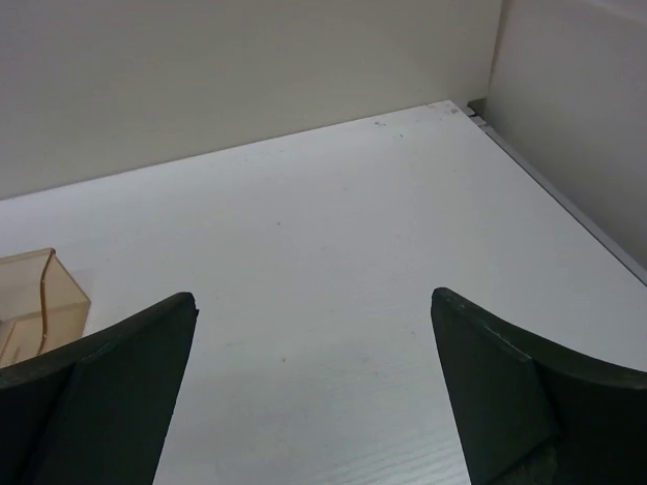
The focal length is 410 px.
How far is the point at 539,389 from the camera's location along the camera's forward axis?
0.240ft

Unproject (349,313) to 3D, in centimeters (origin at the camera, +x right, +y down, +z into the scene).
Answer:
(2.0, 5.6, 32.3)

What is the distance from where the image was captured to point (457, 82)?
54.9 cm

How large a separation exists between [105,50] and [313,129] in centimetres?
24.9

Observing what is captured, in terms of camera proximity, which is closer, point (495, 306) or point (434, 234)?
point (495, 306)

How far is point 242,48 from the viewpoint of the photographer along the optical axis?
0.463m

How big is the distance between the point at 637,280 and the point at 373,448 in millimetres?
244

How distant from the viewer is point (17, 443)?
0.213 feet

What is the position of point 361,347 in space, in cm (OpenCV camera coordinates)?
(2.8, 7.8, 30.0)

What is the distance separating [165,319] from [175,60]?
41.9 centimetres

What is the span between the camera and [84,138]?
0.490 meters

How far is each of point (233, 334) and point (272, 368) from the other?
1.84 inches

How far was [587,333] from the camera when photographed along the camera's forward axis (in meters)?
0.286

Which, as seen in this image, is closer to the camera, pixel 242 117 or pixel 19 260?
pixel 19 260

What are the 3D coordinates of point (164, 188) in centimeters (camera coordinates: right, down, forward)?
(-18.6, -6.3, 47.8)

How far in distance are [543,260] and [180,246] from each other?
13.05 inches

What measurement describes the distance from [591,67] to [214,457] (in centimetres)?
45.4

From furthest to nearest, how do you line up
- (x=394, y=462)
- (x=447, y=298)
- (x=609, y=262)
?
(x=609, y=262), (x=394, y=462), (x=447, y=298)

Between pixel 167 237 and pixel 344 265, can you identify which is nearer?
pixel 344 265

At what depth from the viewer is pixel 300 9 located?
17.64 inches

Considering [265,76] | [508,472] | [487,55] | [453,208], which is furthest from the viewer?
[487,55]

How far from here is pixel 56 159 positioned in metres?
0.500

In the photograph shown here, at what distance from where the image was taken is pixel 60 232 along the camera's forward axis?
44.2cm
